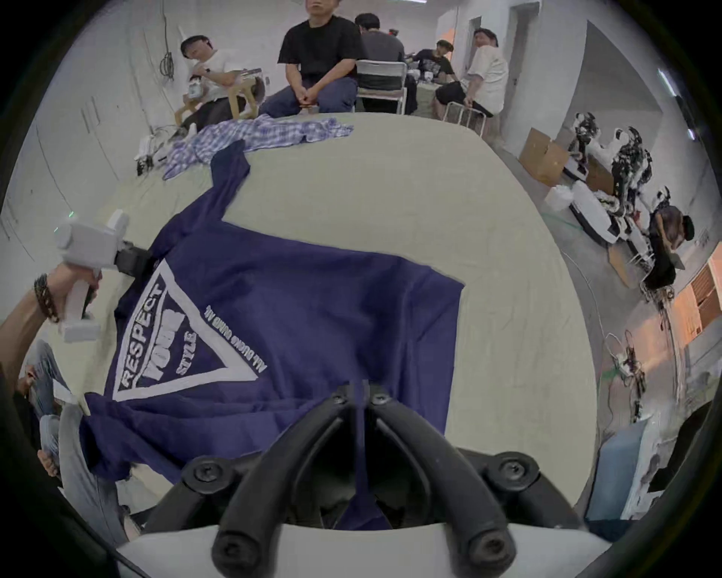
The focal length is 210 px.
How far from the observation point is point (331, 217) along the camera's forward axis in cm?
31.8

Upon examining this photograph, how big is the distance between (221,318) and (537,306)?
0.43 meters

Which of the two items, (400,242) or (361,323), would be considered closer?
(361,323)

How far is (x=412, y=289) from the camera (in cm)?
23.6

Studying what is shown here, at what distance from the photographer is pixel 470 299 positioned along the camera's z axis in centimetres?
24.5

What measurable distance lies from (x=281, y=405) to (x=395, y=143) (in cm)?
61.9

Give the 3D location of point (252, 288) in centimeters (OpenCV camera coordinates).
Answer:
(-13.2, -0.2, 24.0)

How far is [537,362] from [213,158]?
883 millimetres

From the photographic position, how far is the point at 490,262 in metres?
0.28

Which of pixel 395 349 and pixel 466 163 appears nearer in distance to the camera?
pixel 395 349

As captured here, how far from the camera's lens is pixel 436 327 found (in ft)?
0.74

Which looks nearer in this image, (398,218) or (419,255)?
(419,255)

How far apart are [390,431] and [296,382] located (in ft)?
0.50

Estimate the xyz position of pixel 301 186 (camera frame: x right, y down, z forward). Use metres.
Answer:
(-0.115, -0.197, 0.367)

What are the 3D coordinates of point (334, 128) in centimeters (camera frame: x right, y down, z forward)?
(-8.1, -48.5, 52.4)

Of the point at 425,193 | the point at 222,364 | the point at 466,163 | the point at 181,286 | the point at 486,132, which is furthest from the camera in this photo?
the point at 486,132

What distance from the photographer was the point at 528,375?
0.627 feet

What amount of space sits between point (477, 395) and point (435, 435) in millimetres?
170

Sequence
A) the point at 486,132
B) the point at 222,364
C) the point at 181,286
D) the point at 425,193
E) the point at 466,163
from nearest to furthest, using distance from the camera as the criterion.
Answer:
the point at 222,364
the point at 181,286
the point at 425,193
the point at 466,163
the point at 486,132

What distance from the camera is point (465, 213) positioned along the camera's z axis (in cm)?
33.1

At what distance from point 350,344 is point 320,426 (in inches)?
5.75

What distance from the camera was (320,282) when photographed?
248 mm

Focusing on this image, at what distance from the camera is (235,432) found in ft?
0.51
